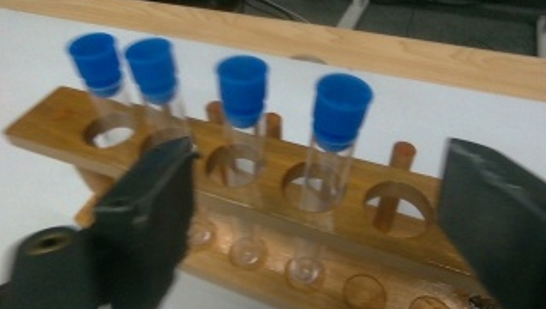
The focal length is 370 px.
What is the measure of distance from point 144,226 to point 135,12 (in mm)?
459

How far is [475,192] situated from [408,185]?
0.163 feet

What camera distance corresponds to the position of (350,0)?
1.73 meters

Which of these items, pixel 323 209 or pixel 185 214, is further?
pixel 323 209

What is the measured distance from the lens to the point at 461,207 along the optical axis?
0.277 ft

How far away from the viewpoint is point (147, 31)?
42.3cm

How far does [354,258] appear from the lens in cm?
18.6

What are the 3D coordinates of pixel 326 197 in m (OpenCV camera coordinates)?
(0.018, 0.014, 0.125)

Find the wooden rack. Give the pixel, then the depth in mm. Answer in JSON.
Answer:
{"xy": [277, 195], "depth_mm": 130}

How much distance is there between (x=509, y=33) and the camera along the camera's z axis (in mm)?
1463

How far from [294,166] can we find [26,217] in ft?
0.63

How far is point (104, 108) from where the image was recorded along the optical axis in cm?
14.3

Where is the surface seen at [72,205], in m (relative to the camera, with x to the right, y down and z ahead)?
(-0.128, 0.033, 0.239)

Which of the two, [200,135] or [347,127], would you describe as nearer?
[347,127]

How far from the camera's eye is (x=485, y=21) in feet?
5.04

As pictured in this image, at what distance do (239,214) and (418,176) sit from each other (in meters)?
0.07

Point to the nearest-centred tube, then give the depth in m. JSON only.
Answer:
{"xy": [336, 144], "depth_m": 0.110}

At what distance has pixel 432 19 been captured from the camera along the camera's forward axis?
5.139 feet

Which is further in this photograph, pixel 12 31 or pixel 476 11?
pixel 476 11
